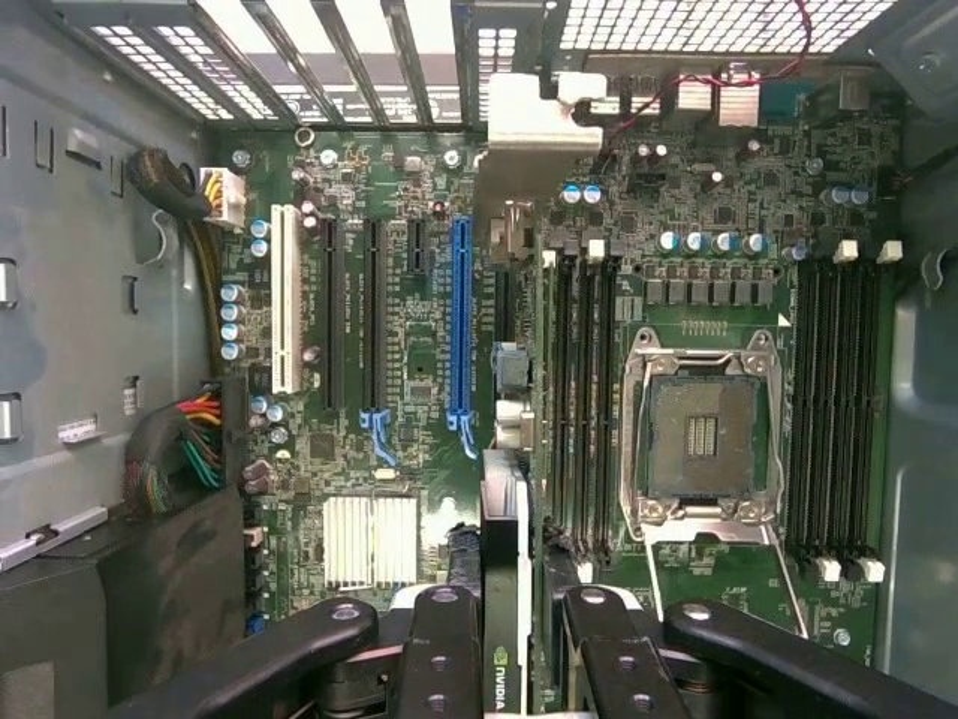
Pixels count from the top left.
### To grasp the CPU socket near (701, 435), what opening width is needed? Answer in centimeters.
~7.5 cm

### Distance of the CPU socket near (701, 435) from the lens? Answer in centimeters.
~28.1 cm

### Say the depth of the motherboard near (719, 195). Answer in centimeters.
~27.6 cm

